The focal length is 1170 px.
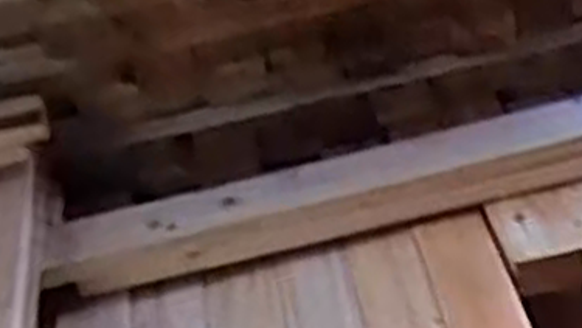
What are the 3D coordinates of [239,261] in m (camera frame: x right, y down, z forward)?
(-0.029, 0.056, 0.676)

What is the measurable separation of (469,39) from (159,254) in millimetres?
249

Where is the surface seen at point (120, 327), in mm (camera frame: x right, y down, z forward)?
(-94, 90, 655)

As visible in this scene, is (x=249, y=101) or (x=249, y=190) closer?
(x=249, y=190)

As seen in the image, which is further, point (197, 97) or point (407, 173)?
point (197, 97)

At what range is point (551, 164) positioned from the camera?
0.69 meters

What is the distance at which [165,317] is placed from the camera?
0.66 m

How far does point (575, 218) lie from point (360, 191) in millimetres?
125

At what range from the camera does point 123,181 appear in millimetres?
785

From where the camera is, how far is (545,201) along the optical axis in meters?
0.67

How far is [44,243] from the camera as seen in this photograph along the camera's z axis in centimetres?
67.6

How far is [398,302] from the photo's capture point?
2.062 feet

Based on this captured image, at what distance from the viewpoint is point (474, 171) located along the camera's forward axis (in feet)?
2.22

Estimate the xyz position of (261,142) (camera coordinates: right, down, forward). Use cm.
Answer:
(-1.9, -1.4, 79.1)

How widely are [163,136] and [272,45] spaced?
0.09 m

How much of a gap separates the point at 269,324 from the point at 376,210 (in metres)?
0.10

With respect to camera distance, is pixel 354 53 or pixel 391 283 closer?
pixel 391 283

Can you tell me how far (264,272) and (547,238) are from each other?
162mm

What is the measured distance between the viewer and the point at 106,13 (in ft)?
2.44

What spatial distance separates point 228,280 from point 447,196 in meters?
0.14

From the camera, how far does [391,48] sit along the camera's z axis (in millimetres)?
771
